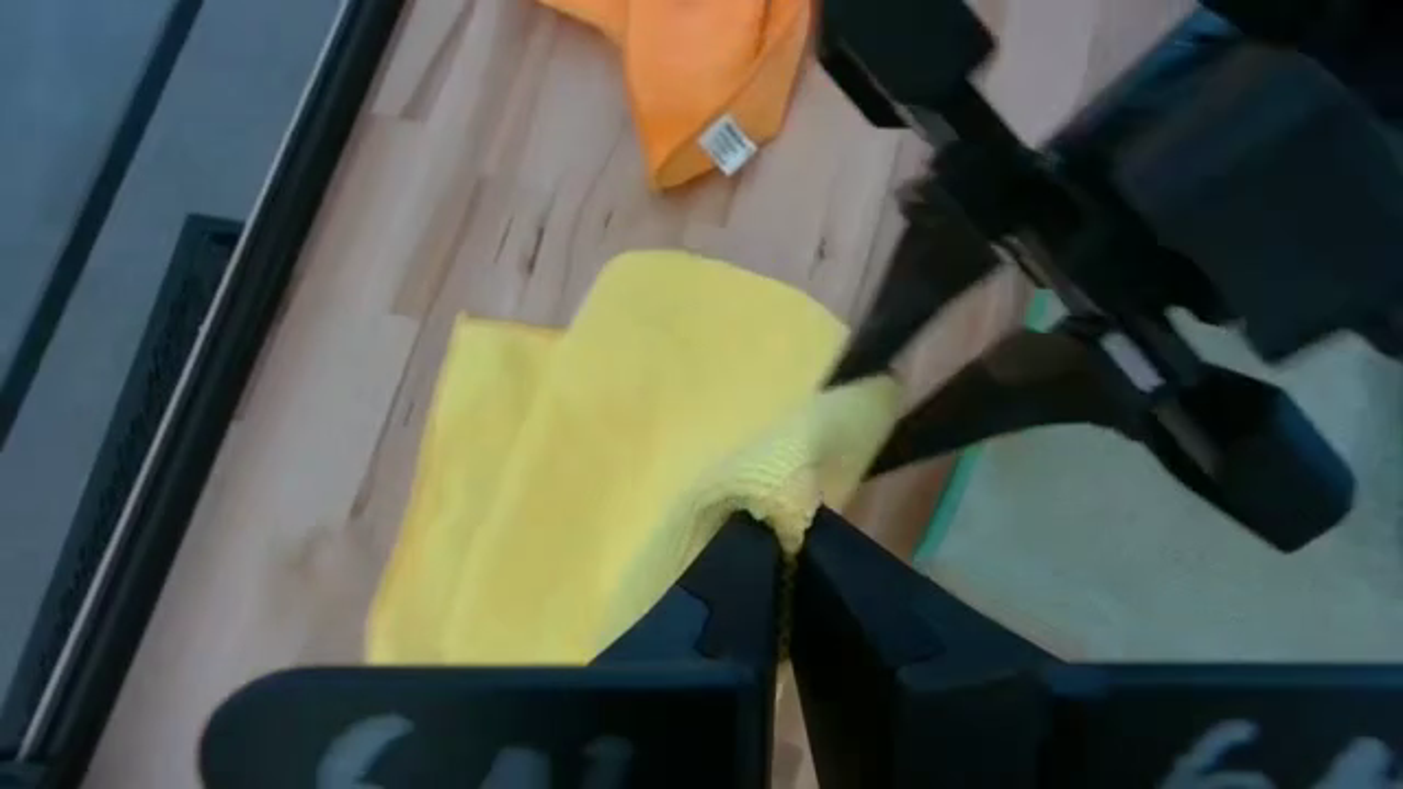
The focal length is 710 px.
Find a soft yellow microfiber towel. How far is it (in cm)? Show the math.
Position in the image: (630, 426)
Endpoints: (391, 561), (836, 322)
Span in the image = √((836 − 391)² + (561 − 322)²) = 505 px
Real span ≈ 25.5 cm
Depth = focal length × real span ÷ span in the image = 710 × 25.5 ÷ 505 = 35.9 cm
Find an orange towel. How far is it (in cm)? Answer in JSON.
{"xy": [713, 51], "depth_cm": 36.4}
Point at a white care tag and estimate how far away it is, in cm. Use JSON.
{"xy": [724, 141], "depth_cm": 36.2}
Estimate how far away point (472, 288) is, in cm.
39.5
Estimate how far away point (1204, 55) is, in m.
0.164
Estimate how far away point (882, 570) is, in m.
0.077
